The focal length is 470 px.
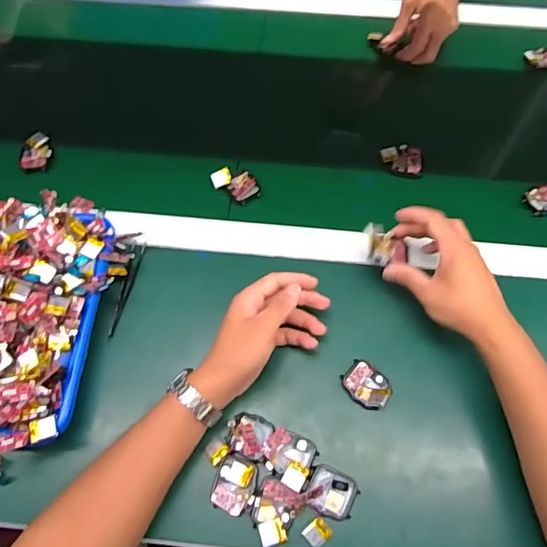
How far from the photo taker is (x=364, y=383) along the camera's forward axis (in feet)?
1.576

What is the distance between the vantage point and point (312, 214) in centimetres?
62.1

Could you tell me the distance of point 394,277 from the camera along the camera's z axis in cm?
47.9

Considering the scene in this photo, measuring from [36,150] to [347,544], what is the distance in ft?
1.900

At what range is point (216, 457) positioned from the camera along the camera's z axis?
456 mm

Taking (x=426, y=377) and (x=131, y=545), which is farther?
(x=426, y=377)

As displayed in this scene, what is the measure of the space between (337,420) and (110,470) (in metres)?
0.213

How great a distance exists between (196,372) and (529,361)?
298 millimetres

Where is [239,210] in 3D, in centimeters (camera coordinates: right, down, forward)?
(-4.1, -7.8, 59.0)

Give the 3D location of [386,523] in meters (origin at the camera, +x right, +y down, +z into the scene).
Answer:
(0.105, 0.231, 0.442)

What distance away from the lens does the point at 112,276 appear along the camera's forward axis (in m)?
0.517

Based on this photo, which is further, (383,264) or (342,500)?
(383,264)

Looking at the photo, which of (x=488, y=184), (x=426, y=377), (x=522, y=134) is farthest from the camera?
(x=522, y=134)

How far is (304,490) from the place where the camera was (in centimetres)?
44.0

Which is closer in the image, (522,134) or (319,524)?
(319,524)

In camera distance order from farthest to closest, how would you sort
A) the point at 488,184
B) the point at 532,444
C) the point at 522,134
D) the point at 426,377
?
the point at 522,134
the point at 488,184
the point at 426,377
the point at 532,444

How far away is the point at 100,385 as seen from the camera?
51.2cm

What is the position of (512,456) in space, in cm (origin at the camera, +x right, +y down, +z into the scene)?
(21.9, 16.8, 43.0)

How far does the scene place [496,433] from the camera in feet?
1.443

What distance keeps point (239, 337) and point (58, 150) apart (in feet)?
1.238

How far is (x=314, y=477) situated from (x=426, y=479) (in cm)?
10.6

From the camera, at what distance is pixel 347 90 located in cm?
127.0

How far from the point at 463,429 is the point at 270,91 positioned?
1120mm
